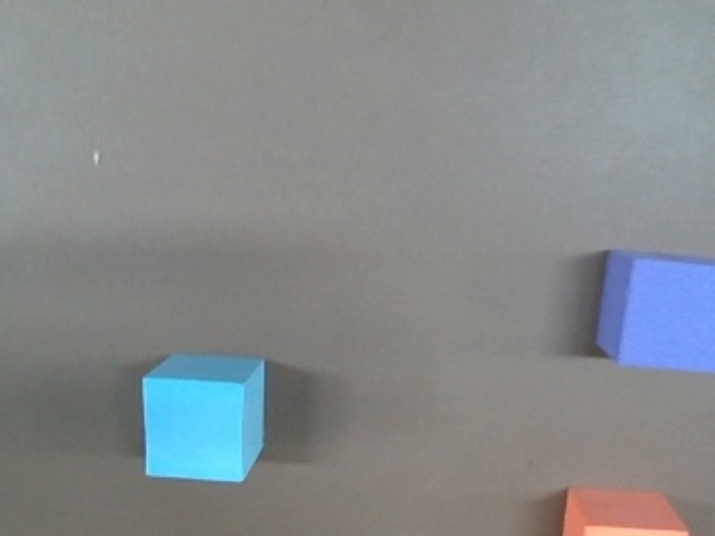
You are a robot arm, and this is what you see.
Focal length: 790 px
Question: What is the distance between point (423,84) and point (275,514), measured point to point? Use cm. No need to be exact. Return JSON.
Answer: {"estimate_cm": 29}

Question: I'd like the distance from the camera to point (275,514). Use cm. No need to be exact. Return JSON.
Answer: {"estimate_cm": 52}

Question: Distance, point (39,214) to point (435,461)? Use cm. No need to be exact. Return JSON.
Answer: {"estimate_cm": 30}

